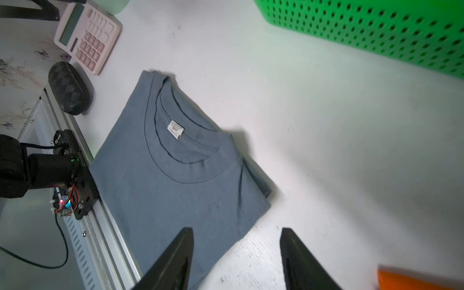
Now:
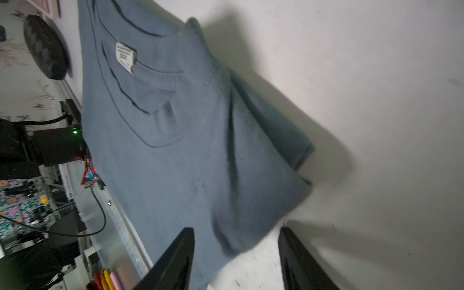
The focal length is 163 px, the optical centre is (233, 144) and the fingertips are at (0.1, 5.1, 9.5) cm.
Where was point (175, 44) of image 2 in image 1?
[215, 136]
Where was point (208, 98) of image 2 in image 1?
[232, 165]
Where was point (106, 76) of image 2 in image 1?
[149, 132]
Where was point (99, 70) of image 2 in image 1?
[143, 127]
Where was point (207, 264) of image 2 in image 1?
[210, 258]
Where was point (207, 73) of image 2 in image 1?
[234, 155]
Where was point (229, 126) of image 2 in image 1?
[240, 178]
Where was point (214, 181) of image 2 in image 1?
[224, 203]
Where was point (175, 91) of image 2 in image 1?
[209, 156]
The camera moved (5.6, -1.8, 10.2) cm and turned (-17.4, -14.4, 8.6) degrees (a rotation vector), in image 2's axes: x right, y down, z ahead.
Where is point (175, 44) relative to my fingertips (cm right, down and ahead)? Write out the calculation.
In image 1: (215, 136)
Lens distortion: small
Without the rotation = (215, 136) rotated by (17.4, 14.4, -8.6) degrees = (252, 84)
Parallax in x = 252 - 175 = 77 px
Pixels from centre = 252 - 233 = 19 px
Depth = (focal length * move right - pixels from centre * move ahead) / parallax = (163 * 5.6 - 19 * 10.2) / 77 = (912.8 - 193.8) / 77 = 719 / 77 = 9.3 cm
Right of the camera ≈ -3.4 cm
Down from the camera ≈ -5.3 cm
Offset = (right, down, depth) - fingertips = (-3.4, -5.3, 9.3) - (0.1, 5.1, 9.5) = (-3.5, -10.4, -0.2) cm
If I closed now, would that point be between the fingertips? no
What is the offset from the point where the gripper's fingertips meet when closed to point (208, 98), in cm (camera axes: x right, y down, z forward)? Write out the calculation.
In image 1: (232, 165)
Lens distortion: small
Without the rotation = (232, 165) rotated by (17.4, 14.4, -8.6) degrees = (274, 112)
Parallax in x = 274 - 208 = 66 px
Pixels from centre = 274 - 233 = 41 px
Depth = (focal length * move right - pixels from centre * move ahead) / parallax = (163 * 5.6 - 41 * 10.2) / 66 = (912.8 - 418.2) / 66 = 494.6 / 66 = 7.5 cm
Right of the camera ≈ -1.1 cm
Down from the camera ≈ -1.9 cm
Offset = (right, down, depth) - fingertips = (-1.1, -1.9, 7.5) - (0.1, 5.1, 9.5) = (-1.2, -7.0, -2.0) cm
If I closed now, would that point be between the fingertips? no
